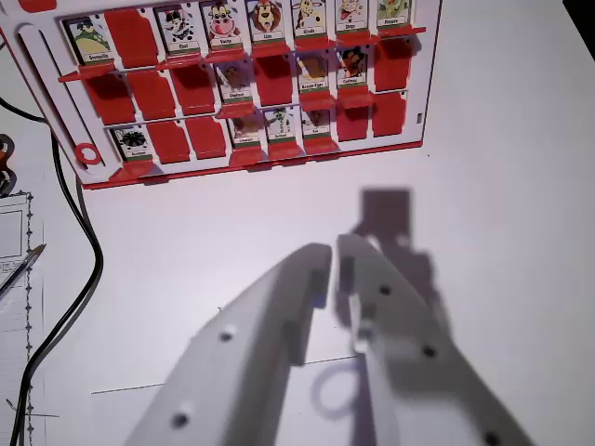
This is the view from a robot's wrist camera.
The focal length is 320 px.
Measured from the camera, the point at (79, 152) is 26.9 centimeters away.
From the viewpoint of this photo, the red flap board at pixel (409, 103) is 27.3 centimeters away.
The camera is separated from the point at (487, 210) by 29.1 centimeters.
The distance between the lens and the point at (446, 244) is 28.5 centimeters.
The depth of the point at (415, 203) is 29.3 centimeters.
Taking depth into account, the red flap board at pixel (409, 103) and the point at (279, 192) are 13.6 centimeters apart.
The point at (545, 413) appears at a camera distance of 25.5 centimeters.
